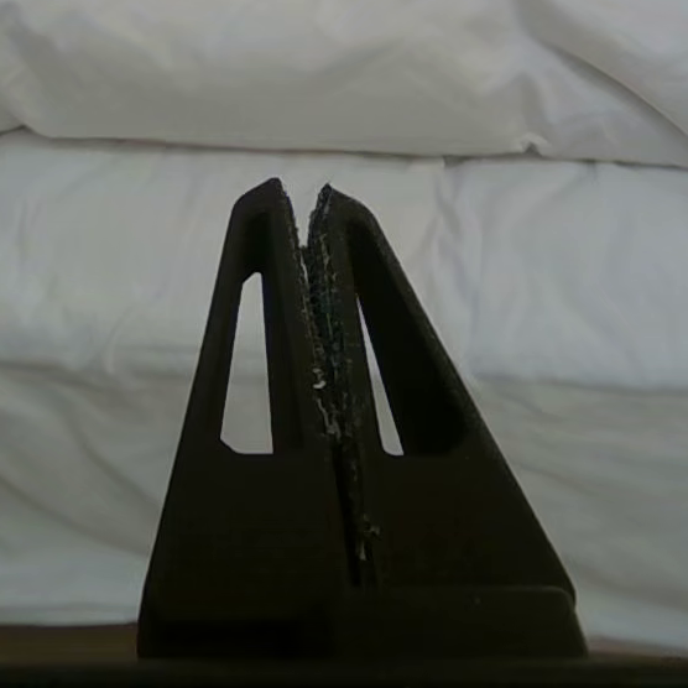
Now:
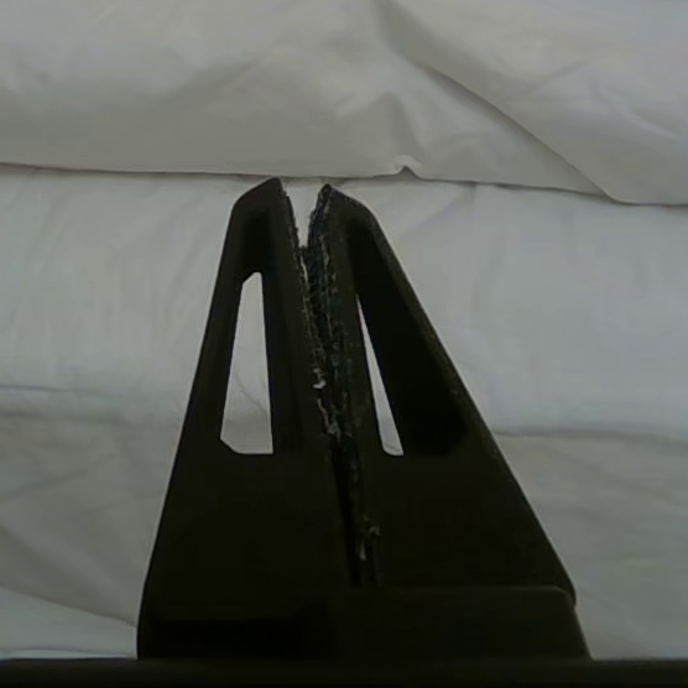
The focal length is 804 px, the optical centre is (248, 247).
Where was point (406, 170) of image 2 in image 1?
[531, 147]
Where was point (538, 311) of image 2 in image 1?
[670, 279]
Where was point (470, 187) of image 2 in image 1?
[590, 165]
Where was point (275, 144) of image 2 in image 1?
[411, 121]
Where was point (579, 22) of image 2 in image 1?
out of view
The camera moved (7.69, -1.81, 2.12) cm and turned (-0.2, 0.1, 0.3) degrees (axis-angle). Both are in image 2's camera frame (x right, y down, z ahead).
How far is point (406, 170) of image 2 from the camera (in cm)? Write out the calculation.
In image 1: (531, 147)
Lens distortion: small
Without the rotation = (531, 147) rotated by (0.2, -0.1, -0.3) degrees = (529, 143)
Parallax in x = 529 - 406 = 123 px
Pixels from centre = 529 - 248 = 281 px
Depth = (focal length * move right - pixels from centre * move ahead) / parallax = (804 * 7.69 - 281 * 2.12) / 123 = (6182.76 - 595.72) / 123 = 5587.04 / 123 = 45.4 cm
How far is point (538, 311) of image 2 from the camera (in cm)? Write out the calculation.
In image 1: (670, 279)
Lens distortion: small
Without the rotation = (670, 279) rotated by (0.2, -0.1, -0.3) degrees = (668, 274)
Parallax in x = 668 - 538 = 130 px
Pixels from centre = 668 - 248 = 420 px
Depth = (focal length * move right - pixels from centre * move ahead) / parallax = (804 * 7.69 - 420 * 2.12) / 130 = (6182.76 - 890.4) / 130 = 5292.36 / 130 = 40.7 cm
